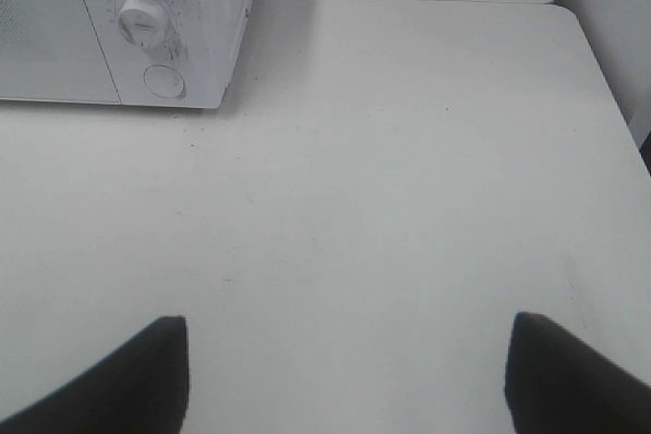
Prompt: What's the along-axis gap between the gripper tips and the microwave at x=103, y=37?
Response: Along the tool axis, the microwave at x=103, y=37 sits beyond the tool tip by 38.6 centimetres.

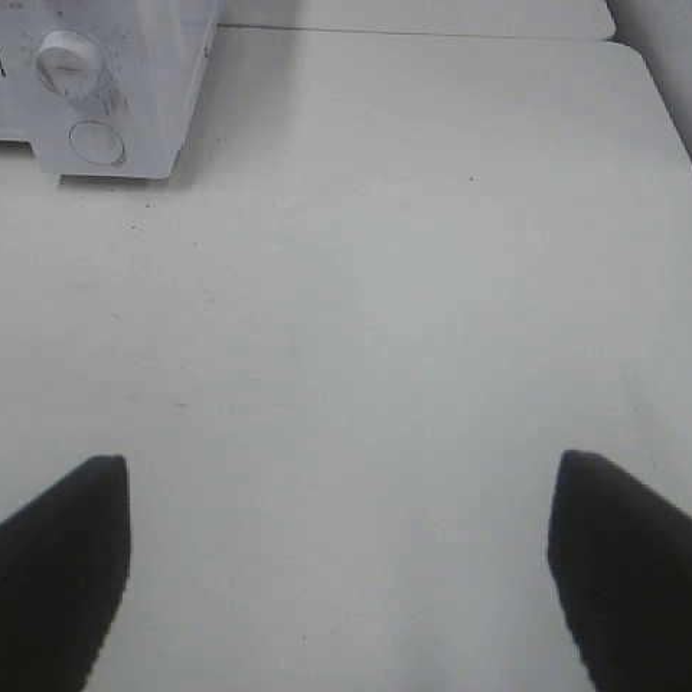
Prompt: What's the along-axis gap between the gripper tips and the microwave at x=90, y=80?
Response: Along the tool axis, the microwave at x=90, y=80 sits beyond the tool tip by 36.2 centimetres.

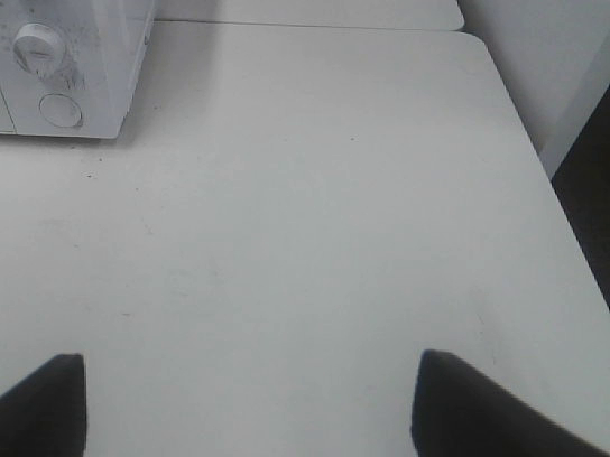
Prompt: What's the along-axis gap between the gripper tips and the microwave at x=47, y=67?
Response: Along the tool axis, the microwave at x=47, y=67 sits beyond the tool tip by 36.4 centimetres.

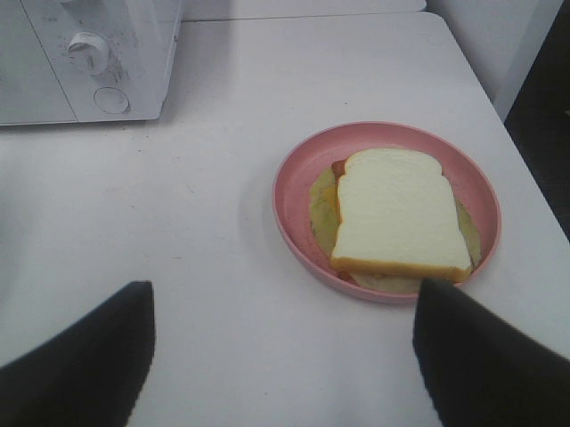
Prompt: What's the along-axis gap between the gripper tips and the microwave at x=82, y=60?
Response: Along the tool axis, the microwave at x=82, y=60 sits beyond the tool tip by 35.2 centimetres.

